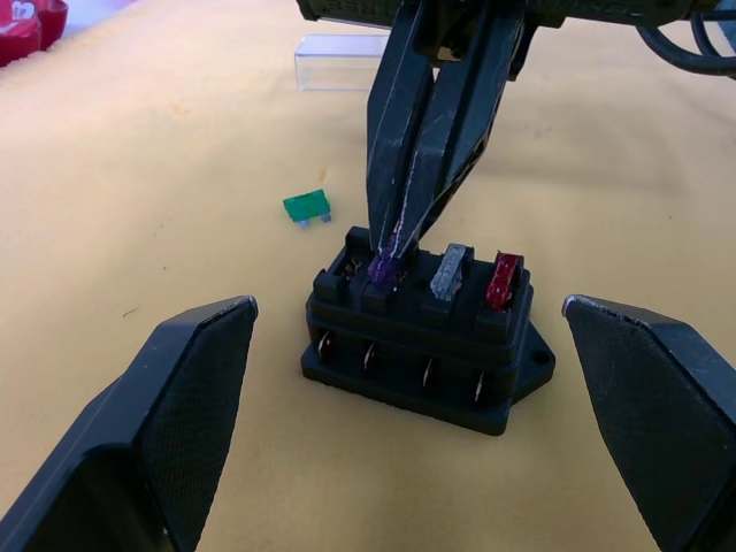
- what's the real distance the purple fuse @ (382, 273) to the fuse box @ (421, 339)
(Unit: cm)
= 2.1
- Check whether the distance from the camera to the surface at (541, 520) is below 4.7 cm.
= no
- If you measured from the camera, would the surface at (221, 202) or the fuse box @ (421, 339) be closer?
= fuse box @ (421, 339)
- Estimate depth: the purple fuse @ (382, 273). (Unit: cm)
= 12.9
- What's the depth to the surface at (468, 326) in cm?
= 12.2
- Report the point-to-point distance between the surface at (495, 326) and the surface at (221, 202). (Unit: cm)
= 15.0
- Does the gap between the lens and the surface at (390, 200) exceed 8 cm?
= yes
